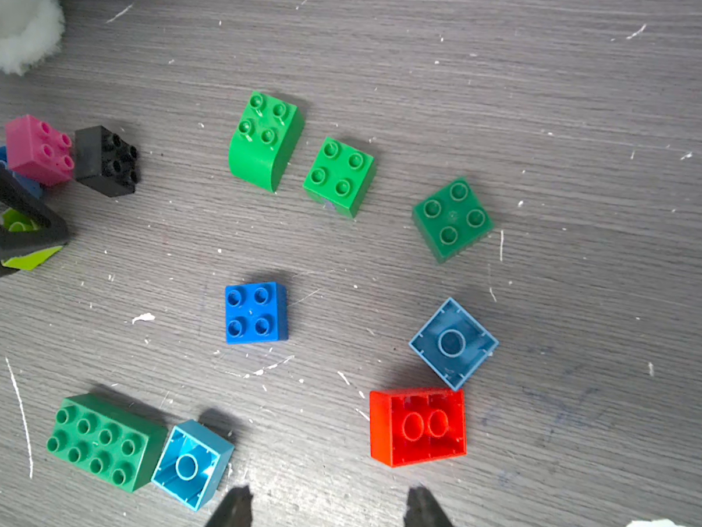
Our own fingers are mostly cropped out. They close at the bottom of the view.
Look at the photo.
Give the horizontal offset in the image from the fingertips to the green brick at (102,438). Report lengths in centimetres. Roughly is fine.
left: 14cm

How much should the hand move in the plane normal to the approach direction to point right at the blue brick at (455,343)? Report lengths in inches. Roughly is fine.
right: 2in / down: 1in

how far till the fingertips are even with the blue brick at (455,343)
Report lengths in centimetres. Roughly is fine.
10cm

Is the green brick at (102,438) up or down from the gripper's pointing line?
down

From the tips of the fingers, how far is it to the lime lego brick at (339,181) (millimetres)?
160mm

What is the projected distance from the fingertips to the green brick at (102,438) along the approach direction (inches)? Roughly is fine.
4in

